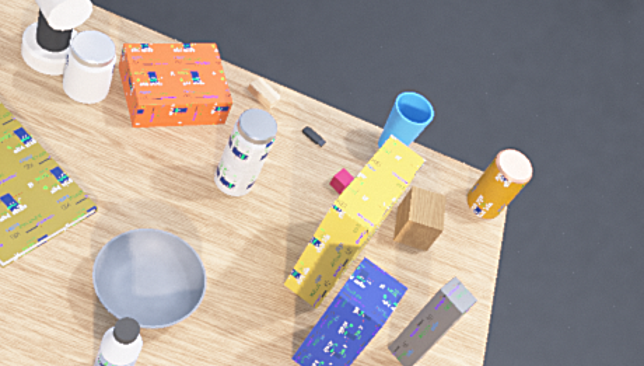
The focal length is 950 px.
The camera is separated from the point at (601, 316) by 268 cm.
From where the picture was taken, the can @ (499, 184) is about 153 cm away.
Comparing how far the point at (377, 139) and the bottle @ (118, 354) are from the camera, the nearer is the bottle @ (118, 354).
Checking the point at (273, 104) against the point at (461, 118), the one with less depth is the point at (273, 104).
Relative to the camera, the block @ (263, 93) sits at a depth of 158 cm.
